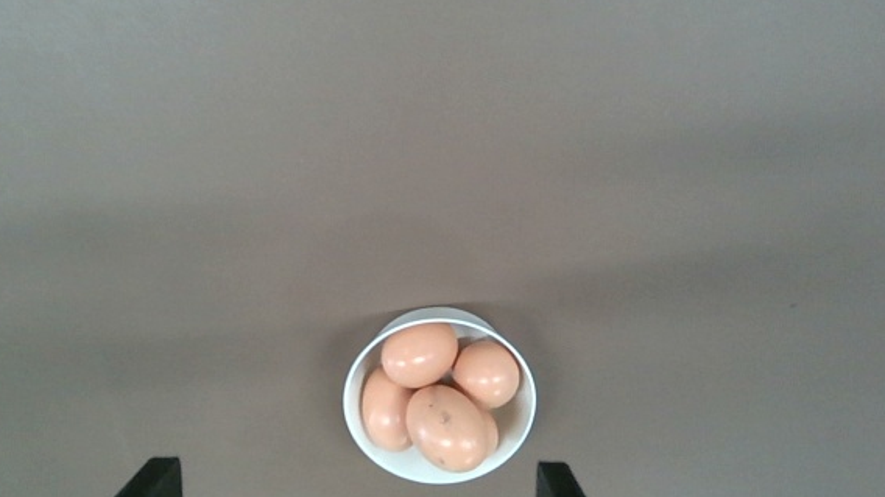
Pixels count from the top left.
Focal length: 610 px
To line up sideways with the white bowl @ (516, 416), should the gripper move to the left or to the right?
right
If the robot moves its gripper to the right, does the gripper move toward the egg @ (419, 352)?
yes
If we drive the gripper forward 10cm, do the fingertips go past the point where they'd be even with the egg?
no
Would the fingertips stop short of being level with the white bowl @ (516, 416) if the gripper moved 50cm the way it points?
no
